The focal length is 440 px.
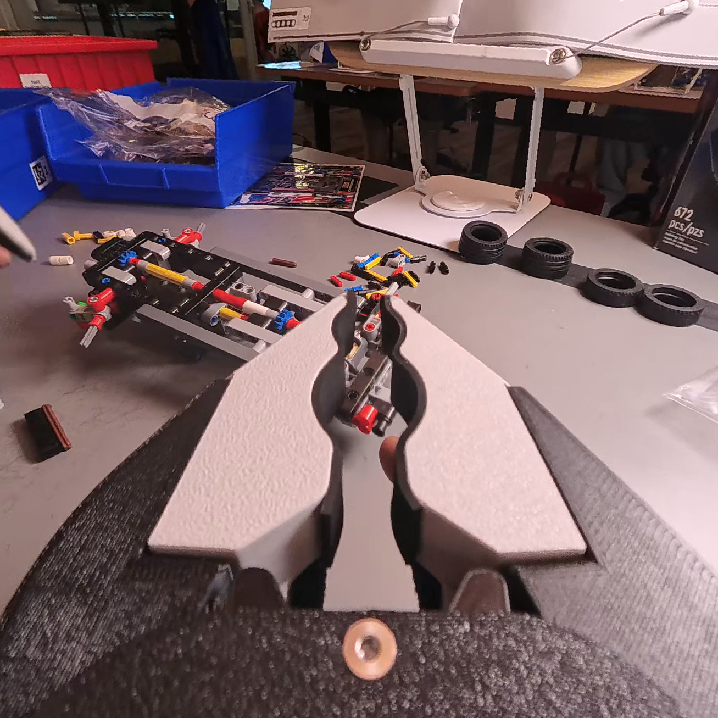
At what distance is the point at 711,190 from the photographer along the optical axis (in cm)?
37.7

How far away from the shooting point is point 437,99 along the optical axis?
5.742ft

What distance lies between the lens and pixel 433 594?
18.2 cm

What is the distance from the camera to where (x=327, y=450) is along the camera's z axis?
0.08 metres

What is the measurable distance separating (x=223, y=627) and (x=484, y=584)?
0.108 ft

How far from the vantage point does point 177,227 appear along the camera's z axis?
0.48 metres

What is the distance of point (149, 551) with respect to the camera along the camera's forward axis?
6.6 centimetres

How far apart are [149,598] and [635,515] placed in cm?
7.1

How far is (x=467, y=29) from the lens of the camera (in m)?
0.38

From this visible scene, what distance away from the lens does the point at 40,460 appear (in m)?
0.24

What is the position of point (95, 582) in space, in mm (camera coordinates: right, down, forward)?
(-35, 30, 62)

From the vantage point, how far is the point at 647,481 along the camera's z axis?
0.732ft

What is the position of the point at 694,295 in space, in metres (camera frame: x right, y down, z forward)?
(0.264, -0.050, 0.336)

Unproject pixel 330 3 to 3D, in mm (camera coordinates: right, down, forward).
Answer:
(-28, -370, 444)

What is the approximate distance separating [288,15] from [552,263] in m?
0.40
